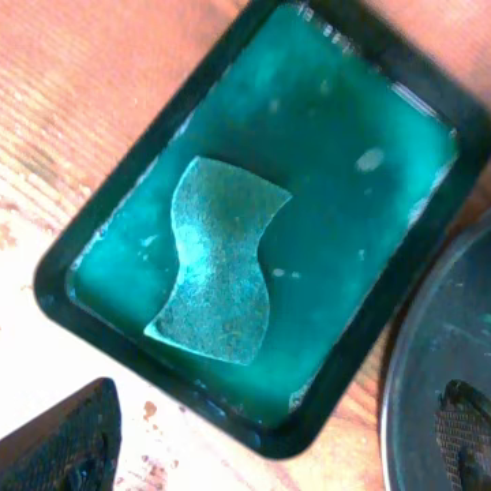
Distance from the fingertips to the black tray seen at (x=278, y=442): 216 mm.
